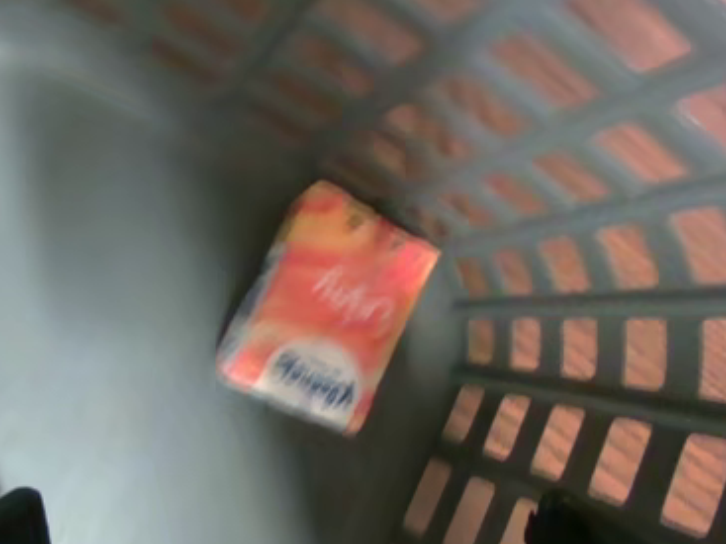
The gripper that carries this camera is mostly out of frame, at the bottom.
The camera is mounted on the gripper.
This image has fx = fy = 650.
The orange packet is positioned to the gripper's right.
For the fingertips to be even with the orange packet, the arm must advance 0.121 metres.
